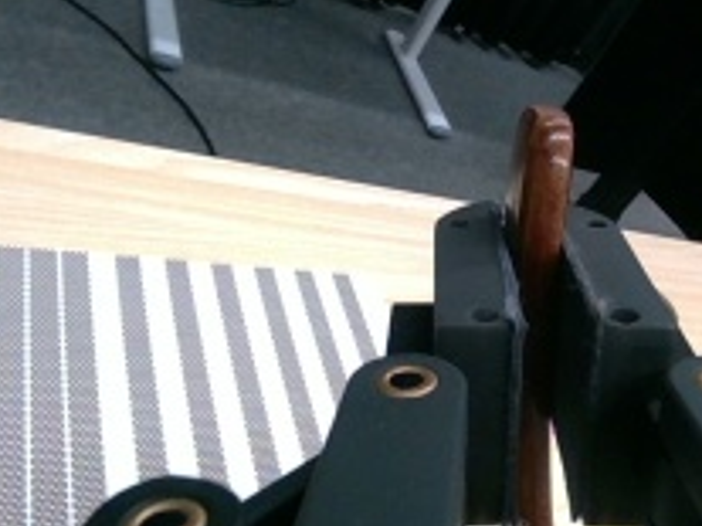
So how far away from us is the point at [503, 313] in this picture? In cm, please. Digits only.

8.1

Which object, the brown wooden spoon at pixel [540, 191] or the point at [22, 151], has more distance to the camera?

point at [22, 151]

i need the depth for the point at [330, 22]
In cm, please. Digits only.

225.8

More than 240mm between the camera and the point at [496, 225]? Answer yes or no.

no

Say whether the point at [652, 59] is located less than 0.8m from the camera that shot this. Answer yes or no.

no

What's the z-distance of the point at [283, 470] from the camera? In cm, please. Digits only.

32.1

